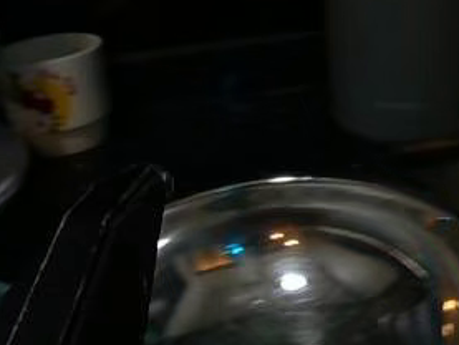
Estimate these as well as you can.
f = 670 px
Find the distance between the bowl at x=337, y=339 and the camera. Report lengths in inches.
10.0
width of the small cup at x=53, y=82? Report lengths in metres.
0.073
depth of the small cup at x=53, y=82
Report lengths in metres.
0.495
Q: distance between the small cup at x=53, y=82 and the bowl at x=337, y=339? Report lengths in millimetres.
329
